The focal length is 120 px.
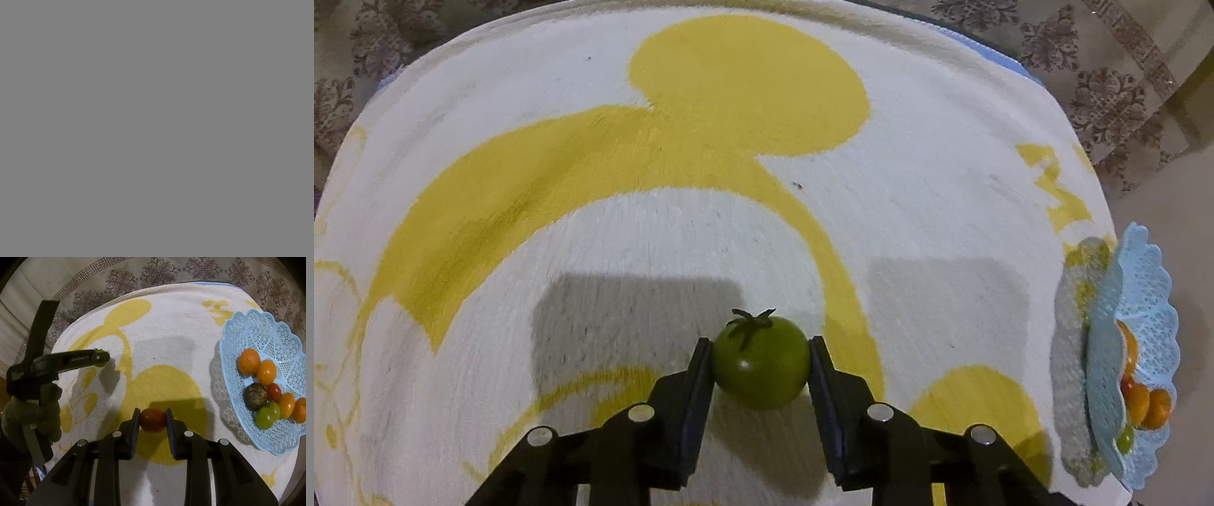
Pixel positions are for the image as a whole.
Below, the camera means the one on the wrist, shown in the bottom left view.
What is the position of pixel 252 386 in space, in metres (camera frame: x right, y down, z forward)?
(0.131, 0.005, 0.110)

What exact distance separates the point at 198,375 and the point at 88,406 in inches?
8.63

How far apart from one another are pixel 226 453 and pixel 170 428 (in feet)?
0.164

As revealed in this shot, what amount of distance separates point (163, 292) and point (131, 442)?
368 millimetres

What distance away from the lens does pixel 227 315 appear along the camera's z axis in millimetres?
175

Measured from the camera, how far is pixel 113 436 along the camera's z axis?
0.075 meters

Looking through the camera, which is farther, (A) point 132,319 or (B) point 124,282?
(B) point 124,282

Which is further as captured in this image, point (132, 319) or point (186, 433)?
point (132, 319)

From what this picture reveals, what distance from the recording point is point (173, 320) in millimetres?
218

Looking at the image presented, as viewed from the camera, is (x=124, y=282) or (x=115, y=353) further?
(x=124, y=282)

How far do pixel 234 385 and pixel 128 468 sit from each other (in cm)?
20.0

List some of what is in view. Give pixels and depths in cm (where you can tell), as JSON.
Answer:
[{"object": "red tomato", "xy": [152, 420], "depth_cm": 10.9}, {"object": "pale-blue lattice basket", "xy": [271, 337]}]

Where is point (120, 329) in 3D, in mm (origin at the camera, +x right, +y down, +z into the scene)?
(-77, -130, 261)

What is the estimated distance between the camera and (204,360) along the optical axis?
171mm

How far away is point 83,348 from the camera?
0.942ft

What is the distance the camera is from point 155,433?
117 mm

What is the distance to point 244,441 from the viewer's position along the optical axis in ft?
0.360

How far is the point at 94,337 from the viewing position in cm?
28.6
